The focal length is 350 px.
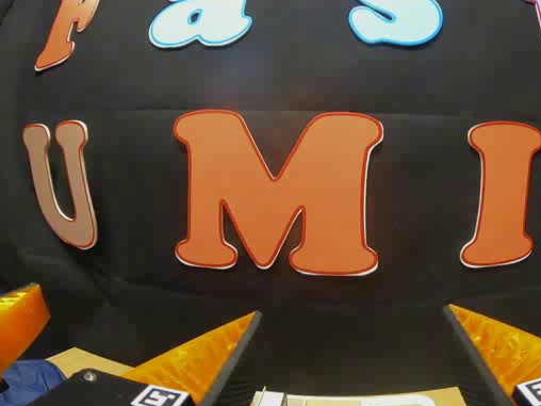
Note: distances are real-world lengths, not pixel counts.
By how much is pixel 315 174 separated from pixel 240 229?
18.1 centimetres

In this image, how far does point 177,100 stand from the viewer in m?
0.62

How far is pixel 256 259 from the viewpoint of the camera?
0.63 m

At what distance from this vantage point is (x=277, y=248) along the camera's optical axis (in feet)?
2.03

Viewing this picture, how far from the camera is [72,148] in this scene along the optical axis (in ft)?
2.02

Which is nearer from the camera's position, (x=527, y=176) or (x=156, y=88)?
(x=527, y=176)

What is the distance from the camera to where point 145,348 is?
2.433 feet

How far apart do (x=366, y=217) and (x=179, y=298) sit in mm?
437

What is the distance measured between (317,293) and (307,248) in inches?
4.16

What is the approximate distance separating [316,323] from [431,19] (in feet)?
2.42

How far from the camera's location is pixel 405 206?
1.862 ft

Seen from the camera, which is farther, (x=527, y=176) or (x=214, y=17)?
(x=214, y=17)

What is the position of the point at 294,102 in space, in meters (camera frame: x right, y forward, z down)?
(0.040, 0.586, -0.204)

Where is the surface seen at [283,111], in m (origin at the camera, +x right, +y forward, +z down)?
(0.021, 0.590, -0.186)

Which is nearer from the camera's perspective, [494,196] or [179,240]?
[494,196]

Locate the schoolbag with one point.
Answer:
[27, 388]

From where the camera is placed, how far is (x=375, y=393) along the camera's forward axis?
645mm

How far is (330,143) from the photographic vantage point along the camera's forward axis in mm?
574
